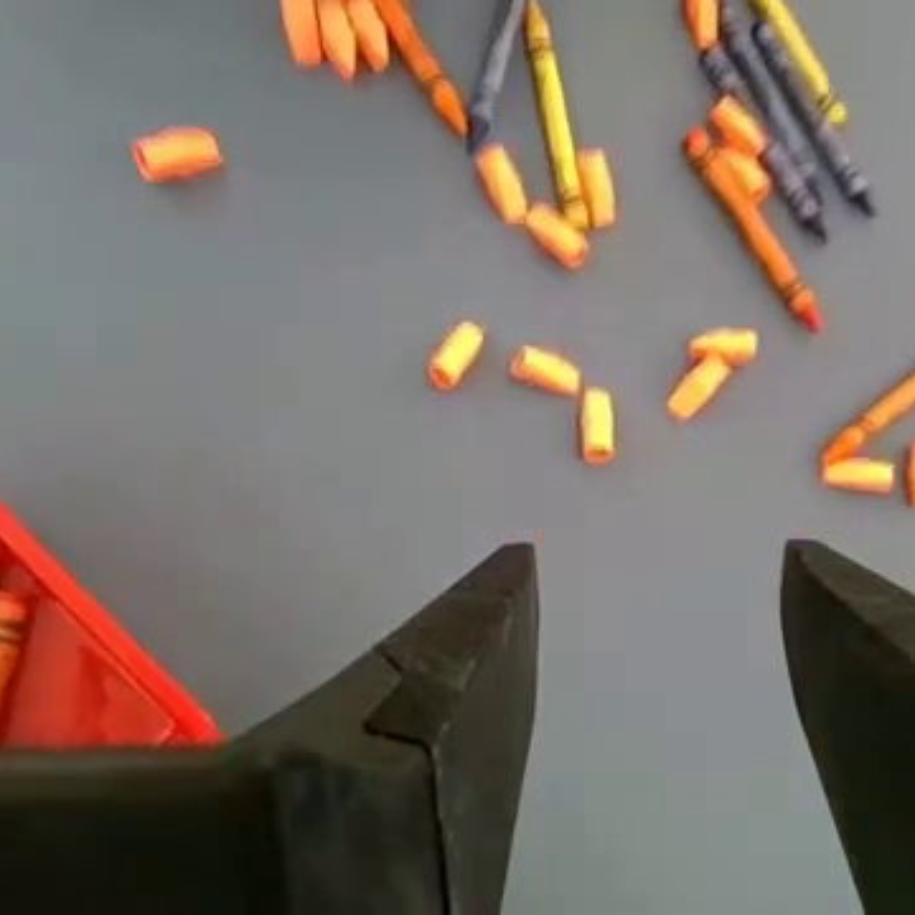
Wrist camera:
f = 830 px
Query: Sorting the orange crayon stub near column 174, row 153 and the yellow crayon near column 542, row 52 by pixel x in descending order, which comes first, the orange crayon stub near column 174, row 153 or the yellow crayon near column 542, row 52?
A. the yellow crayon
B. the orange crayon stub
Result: A.
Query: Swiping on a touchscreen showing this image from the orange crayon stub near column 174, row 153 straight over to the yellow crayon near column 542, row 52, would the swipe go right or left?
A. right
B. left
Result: A.
